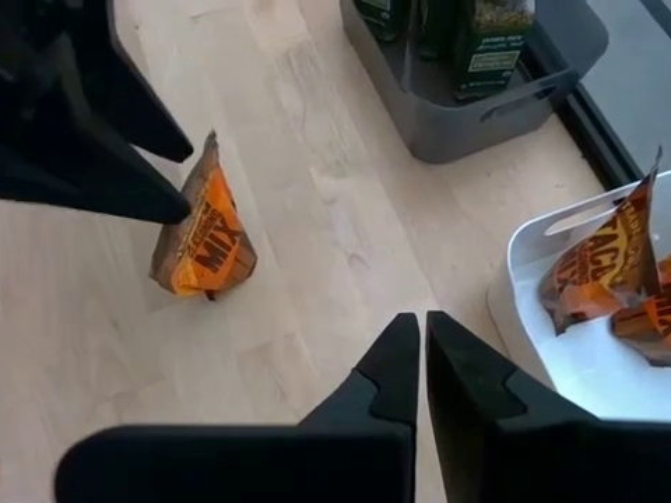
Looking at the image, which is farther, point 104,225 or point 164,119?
point 104,225

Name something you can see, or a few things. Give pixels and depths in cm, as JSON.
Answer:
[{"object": "white rectangular bin", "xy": [625, 384], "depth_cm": 27.9}, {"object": "upright orange-brown crinkly seasoning packet", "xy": [203, 227], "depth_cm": 24.1}]

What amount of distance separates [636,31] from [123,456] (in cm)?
187.3

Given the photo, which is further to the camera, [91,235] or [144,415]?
[91,235]

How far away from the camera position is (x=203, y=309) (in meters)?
0.321

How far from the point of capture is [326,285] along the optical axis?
12.62 inches

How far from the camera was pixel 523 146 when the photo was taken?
34.8 centimetres

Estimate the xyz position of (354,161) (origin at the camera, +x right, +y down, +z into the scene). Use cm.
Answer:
(1.5, -7.0, 35.3)

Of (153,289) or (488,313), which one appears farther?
(153,289)

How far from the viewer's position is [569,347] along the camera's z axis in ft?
0.950

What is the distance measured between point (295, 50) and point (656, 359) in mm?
362

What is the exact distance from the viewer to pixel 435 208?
1.099 feet

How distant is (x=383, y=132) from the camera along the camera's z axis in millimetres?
361

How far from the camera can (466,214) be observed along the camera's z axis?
33.2 cm

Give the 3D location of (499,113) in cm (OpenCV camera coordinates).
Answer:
(11.1, -9.3, 29.5)

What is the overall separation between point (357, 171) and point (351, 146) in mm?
23

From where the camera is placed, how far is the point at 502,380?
0.068 metres

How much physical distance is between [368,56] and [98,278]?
0.260m
